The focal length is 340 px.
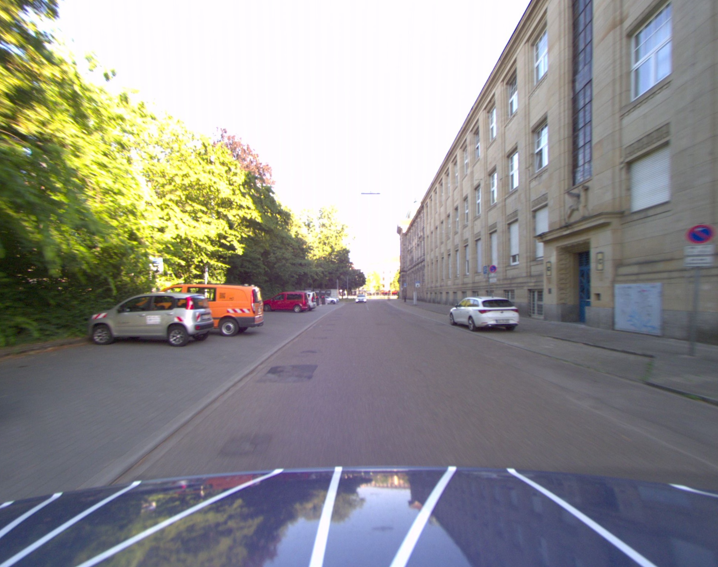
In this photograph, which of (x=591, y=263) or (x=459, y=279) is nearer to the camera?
(x=591, y=263)

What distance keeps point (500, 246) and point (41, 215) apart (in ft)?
73.8

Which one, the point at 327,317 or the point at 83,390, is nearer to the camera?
the point at 83,390

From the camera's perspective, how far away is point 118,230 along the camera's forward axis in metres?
10.7

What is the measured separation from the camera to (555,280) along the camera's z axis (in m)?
15.7

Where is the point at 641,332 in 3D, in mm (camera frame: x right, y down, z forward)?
(8656, 1550, 10882)

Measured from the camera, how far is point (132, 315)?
9.44 metres

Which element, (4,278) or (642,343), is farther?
(642,343)

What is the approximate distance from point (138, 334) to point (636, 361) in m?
12.9

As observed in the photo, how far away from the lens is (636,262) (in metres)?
11.5

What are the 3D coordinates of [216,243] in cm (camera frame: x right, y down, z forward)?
(-862, -235, 1972)

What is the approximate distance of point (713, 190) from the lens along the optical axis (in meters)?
9.01

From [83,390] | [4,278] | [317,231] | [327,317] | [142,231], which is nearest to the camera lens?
[83,390]

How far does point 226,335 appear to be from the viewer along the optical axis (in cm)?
1203

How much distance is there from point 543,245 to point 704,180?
878 cm

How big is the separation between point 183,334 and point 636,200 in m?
15.1

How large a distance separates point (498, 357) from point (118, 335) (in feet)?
34.7

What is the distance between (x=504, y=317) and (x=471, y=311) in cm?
141

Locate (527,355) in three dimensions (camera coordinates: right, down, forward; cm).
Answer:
(456, 198, 940)

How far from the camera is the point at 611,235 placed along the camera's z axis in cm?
1223

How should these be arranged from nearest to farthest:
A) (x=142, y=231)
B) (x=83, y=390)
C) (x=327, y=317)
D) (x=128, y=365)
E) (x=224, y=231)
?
(x=83, y=390), (x=128, y=365), (x=142, y=231), (x=224, y=231), (x=327, y=317)

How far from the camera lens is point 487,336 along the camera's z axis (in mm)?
13085

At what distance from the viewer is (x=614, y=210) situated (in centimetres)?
1237
